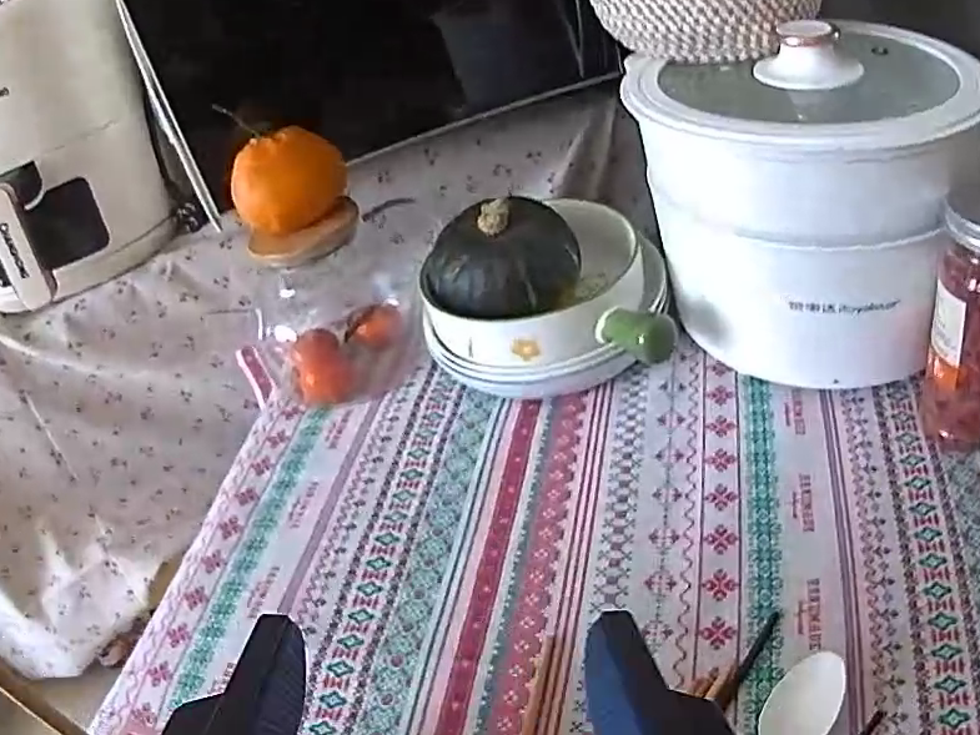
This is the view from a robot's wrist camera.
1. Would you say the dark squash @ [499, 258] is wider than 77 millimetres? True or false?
true
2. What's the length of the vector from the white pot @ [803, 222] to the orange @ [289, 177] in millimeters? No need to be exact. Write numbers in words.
three hundred twenty-one millimetres
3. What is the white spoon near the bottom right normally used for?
Eating or serving food
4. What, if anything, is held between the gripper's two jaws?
Nothing
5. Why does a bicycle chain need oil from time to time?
Oil reduces friction and wear between the chain's moving parts and helps prevent rust.
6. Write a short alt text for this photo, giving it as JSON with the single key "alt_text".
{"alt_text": "A gripper over a table with a striped patterned cloth, with a dark green squash in a white dish, orange fruit and a large white pot"}
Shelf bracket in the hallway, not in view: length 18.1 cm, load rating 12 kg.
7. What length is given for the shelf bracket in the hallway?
The shelf bracket's length is given as 18.1 cm.
